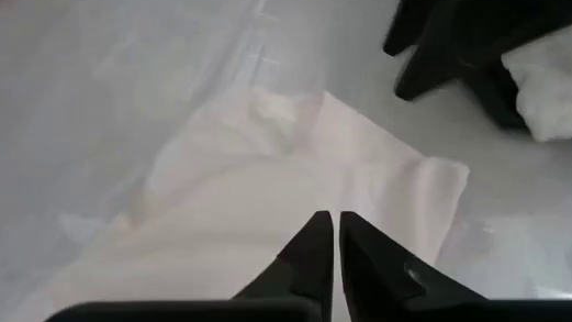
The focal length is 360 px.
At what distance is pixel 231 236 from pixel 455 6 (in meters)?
0.141

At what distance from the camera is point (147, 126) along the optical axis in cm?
19.7

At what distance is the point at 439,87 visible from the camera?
0.170 metres

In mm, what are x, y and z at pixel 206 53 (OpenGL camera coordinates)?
(-55, 76, -254)

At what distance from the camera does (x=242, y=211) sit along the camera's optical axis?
0.174m

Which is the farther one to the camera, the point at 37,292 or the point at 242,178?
the point at 242,178

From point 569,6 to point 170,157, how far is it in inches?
7.30

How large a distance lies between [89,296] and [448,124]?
0.250 meters

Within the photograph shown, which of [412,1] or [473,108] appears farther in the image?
[473,108]

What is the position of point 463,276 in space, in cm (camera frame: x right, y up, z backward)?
(9.2, -6.0, -17.8)

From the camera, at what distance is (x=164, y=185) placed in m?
0.175

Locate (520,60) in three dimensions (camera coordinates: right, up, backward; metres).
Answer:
(0.173, 0.074, -0.253)

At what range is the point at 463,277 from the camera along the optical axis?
0.178m

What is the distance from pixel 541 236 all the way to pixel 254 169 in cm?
18.1

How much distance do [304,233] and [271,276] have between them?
0.077 ft

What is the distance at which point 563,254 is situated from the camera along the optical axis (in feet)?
0.671

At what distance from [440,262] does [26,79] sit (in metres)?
0.244

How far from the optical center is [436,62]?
0.537 feet

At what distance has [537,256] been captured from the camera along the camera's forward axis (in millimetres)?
198

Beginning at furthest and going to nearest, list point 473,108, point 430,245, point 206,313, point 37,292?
1. point 473,108
2. point 430,245
3. point 37,292
4. point 206,313

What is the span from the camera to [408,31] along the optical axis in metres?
0.211

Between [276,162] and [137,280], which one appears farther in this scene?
[276,162]

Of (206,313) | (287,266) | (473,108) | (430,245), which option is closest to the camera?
(206,313)
